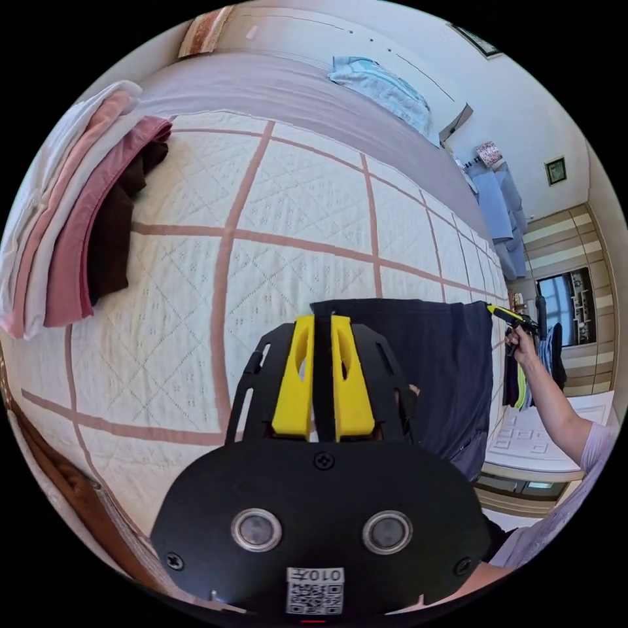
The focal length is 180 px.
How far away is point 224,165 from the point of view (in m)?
0.142

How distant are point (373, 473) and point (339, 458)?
0.012m

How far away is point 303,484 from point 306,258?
0.167 meters

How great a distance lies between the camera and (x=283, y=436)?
0.198 ft

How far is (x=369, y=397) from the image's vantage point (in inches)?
2.85

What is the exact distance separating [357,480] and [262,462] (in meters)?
0.029

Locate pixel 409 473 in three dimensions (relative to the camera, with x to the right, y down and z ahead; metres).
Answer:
(0.028, 0.047, 0.040)

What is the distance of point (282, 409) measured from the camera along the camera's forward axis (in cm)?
6.7

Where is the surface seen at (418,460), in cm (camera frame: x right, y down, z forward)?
(3.3, 4.5, 4.3)

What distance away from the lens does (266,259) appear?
15.4cm

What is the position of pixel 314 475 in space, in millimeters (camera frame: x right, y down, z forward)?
(0, 45, 42)

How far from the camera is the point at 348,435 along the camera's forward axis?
0.061m

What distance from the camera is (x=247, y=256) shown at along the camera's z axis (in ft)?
0.484

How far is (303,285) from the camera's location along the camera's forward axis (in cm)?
16.5

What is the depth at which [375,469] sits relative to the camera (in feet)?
0.140
